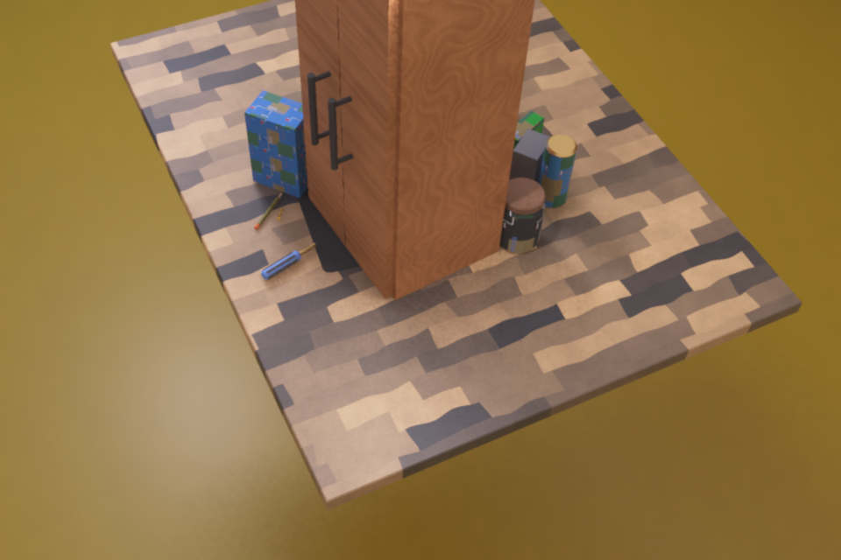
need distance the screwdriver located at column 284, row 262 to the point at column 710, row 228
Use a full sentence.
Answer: The segment joining the screwdriver located at column 284, row 262 and the point at column 710, row 228 has a length of 0.74 m.
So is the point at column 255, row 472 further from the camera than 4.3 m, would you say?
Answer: no
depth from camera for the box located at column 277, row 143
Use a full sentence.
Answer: From where the picture was taken, the box located at column 277, row 143 is about 1.78 m away.
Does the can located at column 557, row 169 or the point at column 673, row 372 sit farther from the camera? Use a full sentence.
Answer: Comparing the point at column 673, row 372 and the can located at column 557, row 169, the more distant object is the point at column 673, row 372.
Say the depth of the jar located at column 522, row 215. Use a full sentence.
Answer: Along the camera's viewing axis, the jar located at column 522, row 215 is 1.73 m out.
